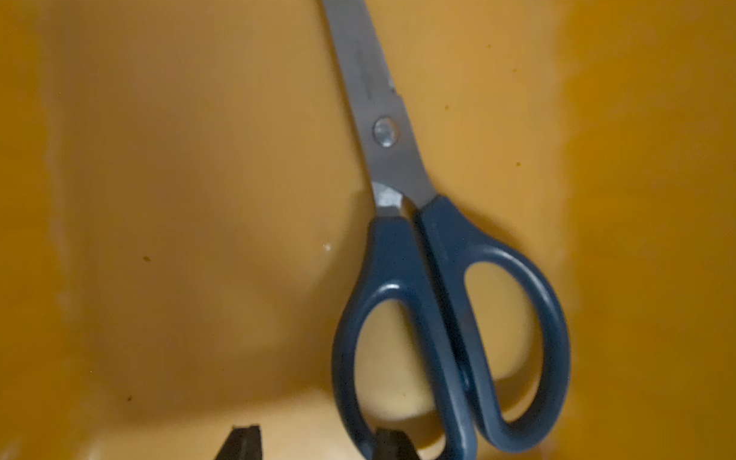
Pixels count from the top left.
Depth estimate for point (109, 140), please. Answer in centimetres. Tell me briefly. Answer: In this image, the depth of point (109, 140) is roughly 10 centimetres.
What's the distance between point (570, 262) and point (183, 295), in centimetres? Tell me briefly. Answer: A straight line from point (570, 262) to point (183, 295) would be 11 centimetres long.
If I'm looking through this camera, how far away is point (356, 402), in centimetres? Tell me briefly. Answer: The z-distance from the camera to point (356, 402) is 11 centimetres.
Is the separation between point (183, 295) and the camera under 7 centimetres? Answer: no
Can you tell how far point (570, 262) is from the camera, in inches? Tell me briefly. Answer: The distance between the lens and point (570, 262) is 5 inches.
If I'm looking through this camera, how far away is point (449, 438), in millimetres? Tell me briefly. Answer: Point (449, 438) lies at roughly 120 millimetres from the camera.
